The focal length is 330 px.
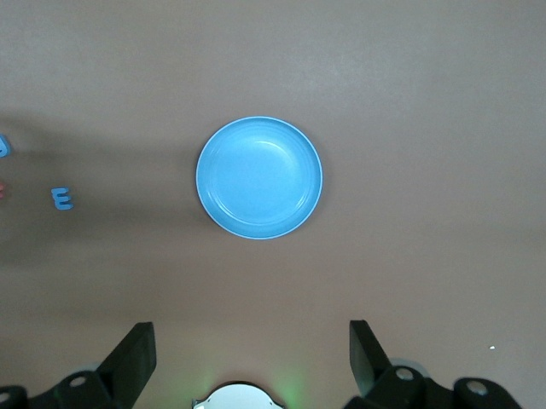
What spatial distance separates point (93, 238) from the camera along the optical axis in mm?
562

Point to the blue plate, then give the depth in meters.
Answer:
[260,178], 0.534 meters

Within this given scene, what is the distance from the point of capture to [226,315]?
61.2 cm

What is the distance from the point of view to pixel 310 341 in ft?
2.07

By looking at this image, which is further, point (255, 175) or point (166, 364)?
point (166, 364)

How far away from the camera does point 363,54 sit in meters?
0.49

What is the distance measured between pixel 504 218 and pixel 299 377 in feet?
1.59

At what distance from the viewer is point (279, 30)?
0.48 meters

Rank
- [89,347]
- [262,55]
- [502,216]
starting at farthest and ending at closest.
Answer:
[89,347] > [502,216] > [262,55]

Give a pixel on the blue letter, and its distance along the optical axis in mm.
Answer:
(62, 198), 536 mm

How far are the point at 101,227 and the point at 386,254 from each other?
0.49m

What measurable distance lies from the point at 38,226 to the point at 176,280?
24.7 centimetres

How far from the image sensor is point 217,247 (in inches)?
22.54

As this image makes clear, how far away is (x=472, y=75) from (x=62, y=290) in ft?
2.54

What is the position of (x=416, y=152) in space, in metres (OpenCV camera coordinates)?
(0.230, -0.086, 0.533)

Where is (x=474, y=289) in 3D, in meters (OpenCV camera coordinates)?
(0.371, 0.155, 0.608)

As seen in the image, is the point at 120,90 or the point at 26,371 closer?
the point at 120,90

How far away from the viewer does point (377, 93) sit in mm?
506

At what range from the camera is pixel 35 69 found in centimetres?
48.4
